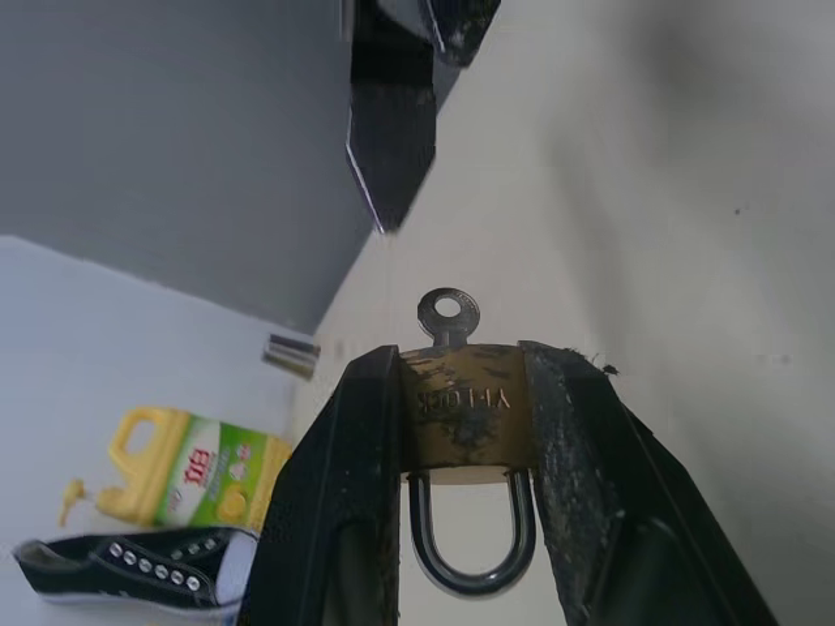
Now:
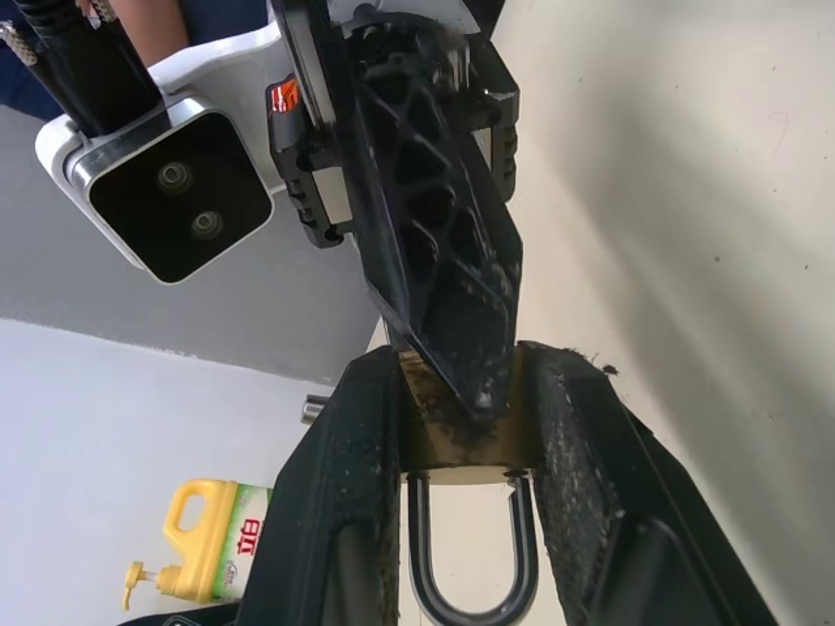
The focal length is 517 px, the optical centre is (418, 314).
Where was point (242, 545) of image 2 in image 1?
[189, 474]
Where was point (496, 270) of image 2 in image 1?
moved
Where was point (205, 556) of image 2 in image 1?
[150, 481]
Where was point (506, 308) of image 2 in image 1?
moved
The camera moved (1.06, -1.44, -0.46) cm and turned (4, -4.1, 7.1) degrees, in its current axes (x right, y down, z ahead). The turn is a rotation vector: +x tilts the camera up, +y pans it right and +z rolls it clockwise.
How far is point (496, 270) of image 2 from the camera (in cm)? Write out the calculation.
In image 1: it moved, so can't triangulate
Estimated depth ≈ 8.8 cm
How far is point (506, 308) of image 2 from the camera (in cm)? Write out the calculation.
In image 1: it moved, so can't triangulate
Estimated depth ≈ 9.0 cm
